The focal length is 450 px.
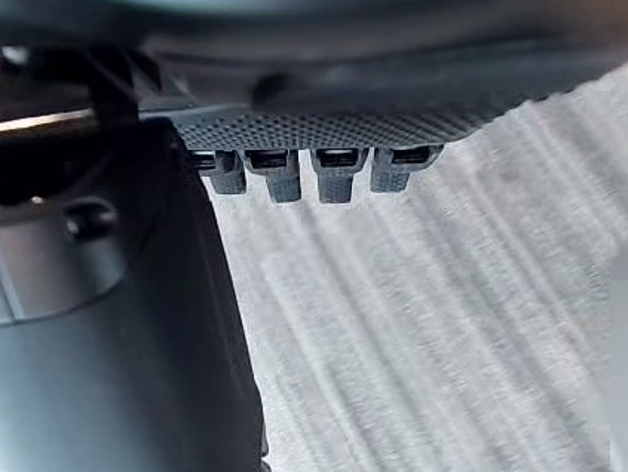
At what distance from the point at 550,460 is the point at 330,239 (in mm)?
377

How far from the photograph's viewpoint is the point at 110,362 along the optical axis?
4.6cm

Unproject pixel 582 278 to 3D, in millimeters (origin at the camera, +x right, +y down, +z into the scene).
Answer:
(311, 50, 535)

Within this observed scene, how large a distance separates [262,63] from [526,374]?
1.920 feet

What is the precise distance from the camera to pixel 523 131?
0.577m

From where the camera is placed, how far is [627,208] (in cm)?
53.0

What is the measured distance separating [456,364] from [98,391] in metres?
0.576

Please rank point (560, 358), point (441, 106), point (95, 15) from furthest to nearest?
point (560, 358) > point (441, 106) > point (95, 15)

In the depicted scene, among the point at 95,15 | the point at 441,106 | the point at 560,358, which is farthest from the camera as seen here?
the point at 560,358

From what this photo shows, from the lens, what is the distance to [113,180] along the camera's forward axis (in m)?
0.046

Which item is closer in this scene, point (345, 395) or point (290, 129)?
point (290, 129)

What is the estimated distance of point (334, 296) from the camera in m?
0.628

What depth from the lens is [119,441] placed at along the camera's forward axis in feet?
0.161

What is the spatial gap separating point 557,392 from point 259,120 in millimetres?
583

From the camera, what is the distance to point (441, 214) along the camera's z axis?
595mm

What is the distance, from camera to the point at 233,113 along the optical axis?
61mm

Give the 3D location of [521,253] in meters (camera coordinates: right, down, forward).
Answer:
(0.252, 0.021, 0.559)

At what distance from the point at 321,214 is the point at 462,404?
310 mm

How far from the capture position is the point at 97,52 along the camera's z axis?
0.047 metres

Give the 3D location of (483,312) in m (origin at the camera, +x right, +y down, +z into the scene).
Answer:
(0.211, 0.095, 0.564)

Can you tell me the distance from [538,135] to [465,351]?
0.278m

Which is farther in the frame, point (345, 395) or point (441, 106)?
point (345, 395)

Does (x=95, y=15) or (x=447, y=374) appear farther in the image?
(x=447, y=374)
